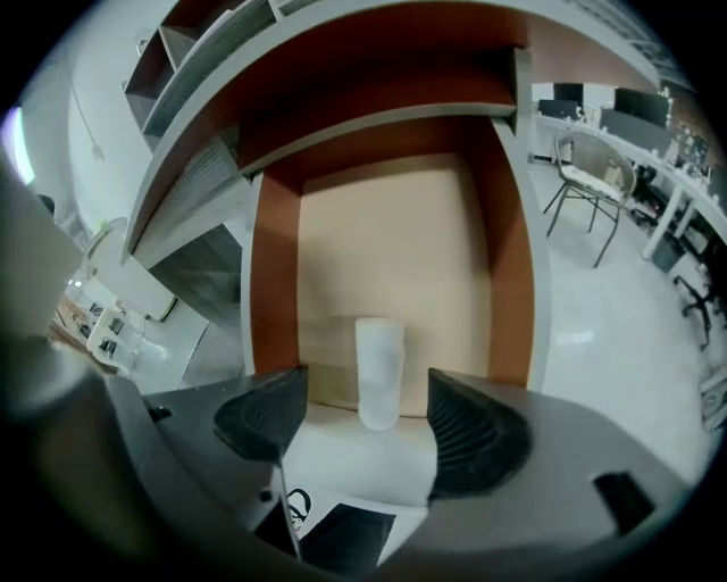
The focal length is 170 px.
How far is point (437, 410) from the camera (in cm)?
7.3
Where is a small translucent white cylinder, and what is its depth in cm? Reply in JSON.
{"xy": [378, 370], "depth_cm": 9.8}
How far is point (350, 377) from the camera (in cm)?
14.0
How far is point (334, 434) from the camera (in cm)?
10.5
